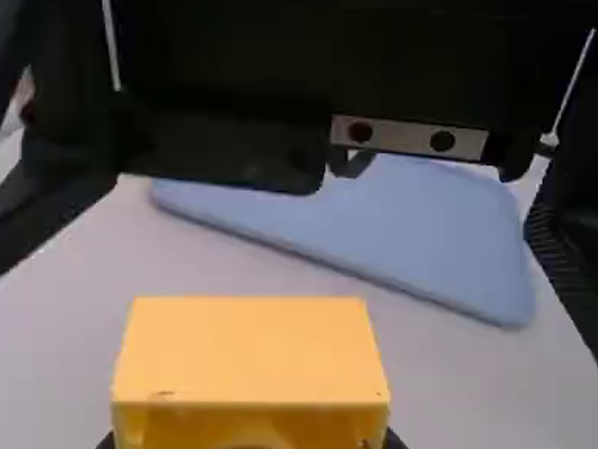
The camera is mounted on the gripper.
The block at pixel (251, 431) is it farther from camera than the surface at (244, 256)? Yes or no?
no
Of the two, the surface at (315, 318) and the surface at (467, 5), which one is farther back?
the surface at (467, 5)
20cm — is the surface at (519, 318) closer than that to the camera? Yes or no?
no
